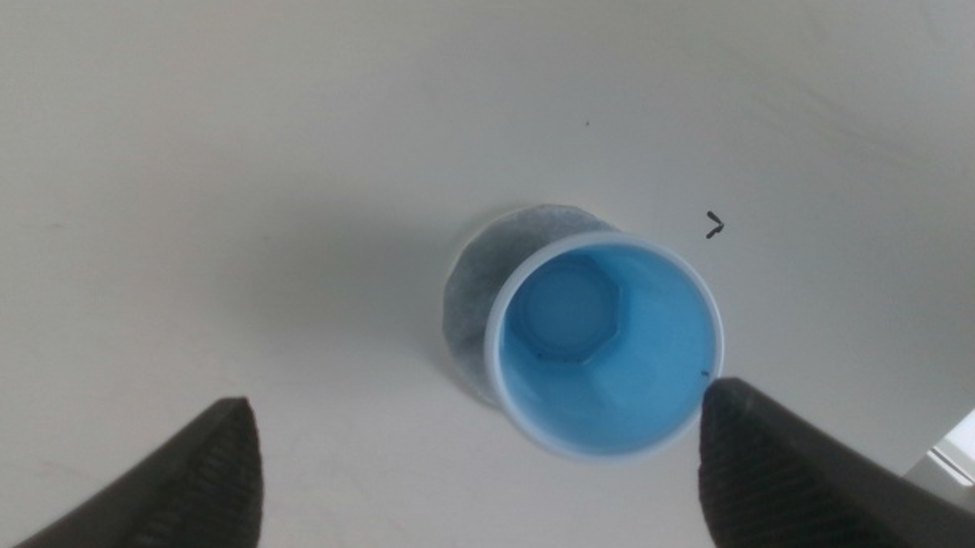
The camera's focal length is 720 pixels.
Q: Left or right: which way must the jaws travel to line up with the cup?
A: Right.
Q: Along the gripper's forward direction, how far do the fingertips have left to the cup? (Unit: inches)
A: ~6.1 in.
